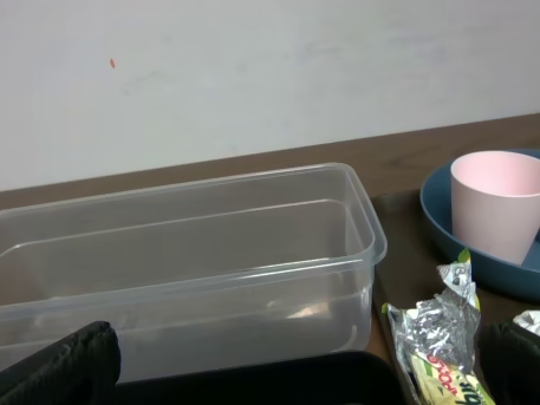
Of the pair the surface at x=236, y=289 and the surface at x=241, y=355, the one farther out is the surface at x=241, y=355.
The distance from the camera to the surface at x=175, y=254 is 0.362 m.
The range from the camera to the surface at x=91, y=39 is 0.525 m.
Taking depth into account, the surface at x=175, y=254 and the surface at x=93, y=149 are 0.324 m apart.
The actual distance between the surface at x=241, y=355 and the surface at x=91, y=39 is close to 0.469 m.
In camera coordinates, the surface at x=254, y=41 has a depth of 0.529 m.
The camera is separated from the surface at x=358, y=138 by 0.603 m.
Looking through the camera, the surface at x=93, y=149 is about 0.600 m away.
